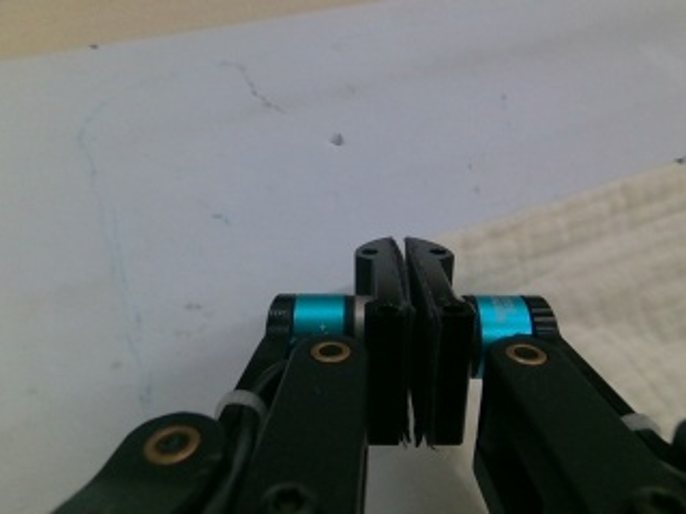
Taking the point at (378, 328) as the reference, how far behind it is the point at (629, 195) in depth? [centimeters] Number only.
10.6
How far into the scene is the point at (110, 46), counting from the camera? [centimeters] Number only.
21.5
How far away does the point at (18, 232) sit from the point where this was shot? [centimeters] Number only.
15.6
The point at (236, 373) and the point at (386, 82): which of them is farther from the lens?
point at (386, 82)
